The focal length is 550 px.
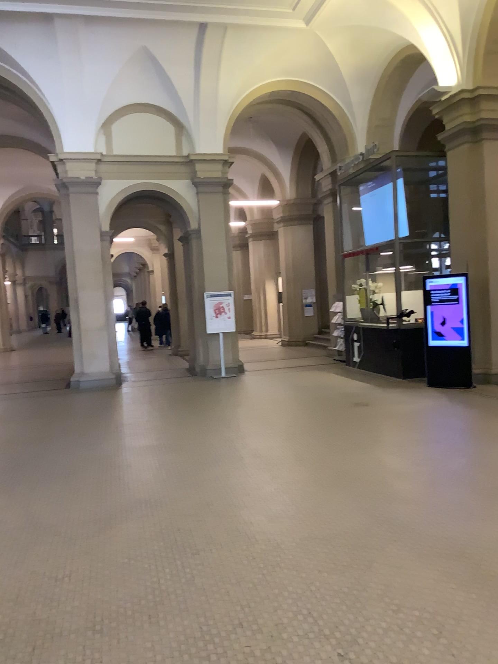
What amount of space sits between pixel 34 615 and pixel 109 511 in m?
1.38

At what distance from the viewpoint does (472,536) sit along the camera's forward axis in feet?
11.4

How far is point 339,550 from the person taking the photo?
3396 mm

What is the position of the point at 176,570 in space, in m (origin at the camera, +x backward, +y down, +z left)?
(-3.26, 1.46, 0.42)

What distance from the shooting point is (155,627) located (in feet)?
8.89

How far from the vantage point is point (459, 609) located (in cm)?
270

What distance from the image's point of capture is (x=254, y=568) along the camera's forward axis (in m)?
3.24

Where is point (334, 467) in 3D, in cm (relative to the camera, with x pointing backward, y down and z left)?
(-494, 128, -78)

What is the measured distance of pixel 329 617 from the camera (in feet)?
8.87

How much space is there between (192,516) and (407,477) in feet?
5.96

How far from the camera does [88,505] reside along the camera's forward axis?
14.4 feet

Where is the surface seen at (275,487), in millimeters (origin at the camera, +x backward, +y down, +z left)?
(-4559, 1352, -224)

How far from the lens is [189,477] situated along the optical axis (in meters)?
4.93

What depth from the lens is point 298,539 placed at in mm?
3580
